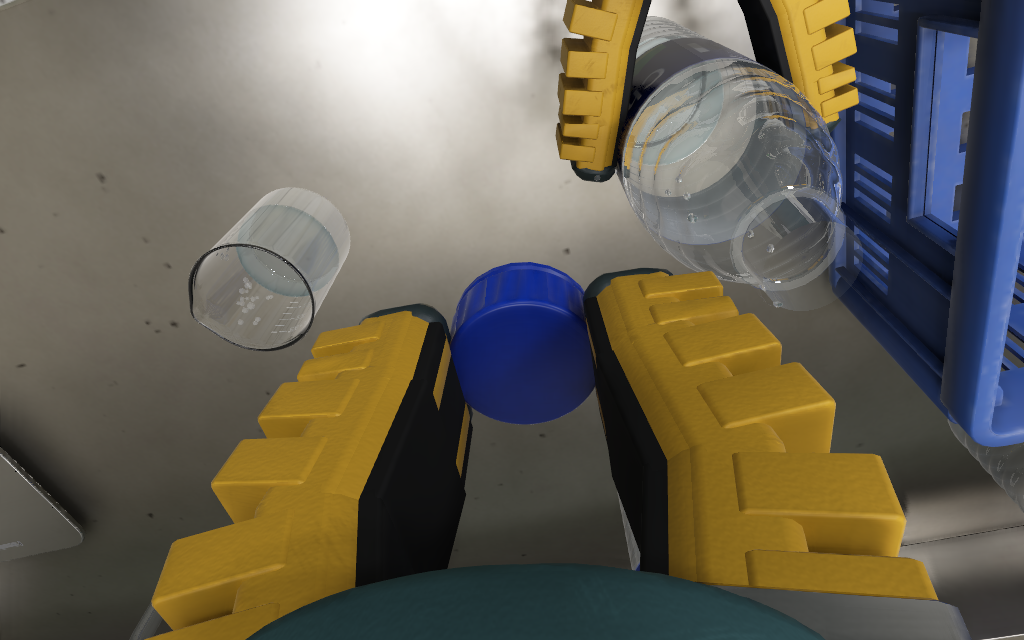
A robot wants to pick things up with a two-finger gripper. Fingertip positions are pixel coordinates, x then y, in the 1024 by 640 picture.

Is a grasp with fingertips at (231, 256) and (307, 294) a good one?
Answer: No

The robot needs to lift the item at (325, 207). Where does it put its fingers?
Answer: [[201, 231], [333, 317]]

